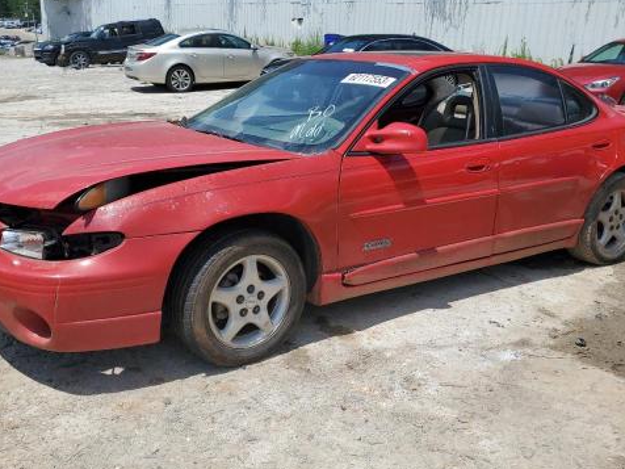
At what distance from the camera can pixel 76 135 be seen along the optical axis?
14.7ft

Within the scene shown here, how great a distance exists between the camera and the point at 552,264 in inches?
225

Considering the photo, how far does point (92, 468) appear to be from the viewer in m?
3.07

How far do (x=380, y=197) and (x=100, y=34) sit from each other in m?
24.4

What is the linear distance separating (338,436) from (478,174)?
6.56 feet

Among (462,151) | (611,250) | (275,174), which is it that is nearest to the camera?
(275,174)

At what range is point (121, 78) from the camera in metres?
21.9

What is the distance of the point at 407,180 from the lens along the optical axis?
4.27 meters

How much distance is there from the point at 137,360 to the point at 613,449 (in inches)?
93.6

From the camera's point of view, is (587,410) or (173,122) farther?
(173,122)

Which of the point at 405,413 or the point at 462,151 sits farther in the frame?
the point at 462,151

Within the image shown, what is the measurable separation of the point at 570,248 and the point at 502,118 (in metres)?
1.27

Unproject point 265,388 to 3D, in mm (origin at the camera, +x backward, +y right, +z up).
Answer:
(-3742, -233, -769)

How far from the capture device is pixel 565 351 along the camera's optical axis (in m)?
4.29

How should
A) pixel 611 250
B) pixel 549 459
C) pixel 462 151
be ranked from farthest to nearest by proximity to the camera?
pixel 611 250 → pixel 462 151 → pixel 549 459

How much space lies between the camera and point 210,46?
738 inches

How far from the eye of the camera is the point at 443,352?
419 cm

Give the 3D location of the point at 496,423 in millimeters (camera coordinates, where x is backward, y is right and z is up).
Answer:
(-3507, 865, -886)

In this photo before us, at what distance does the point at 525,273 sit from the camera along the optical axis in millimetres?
5496

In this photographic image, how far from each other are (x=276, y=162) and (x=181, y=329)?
3.25ft

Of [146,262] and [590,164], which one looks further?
[590,164]

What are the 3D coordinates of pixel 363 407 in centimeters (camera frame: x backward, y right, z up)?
(-359, 24, -83)

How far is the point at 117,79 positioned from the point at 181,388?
1921 centimetres
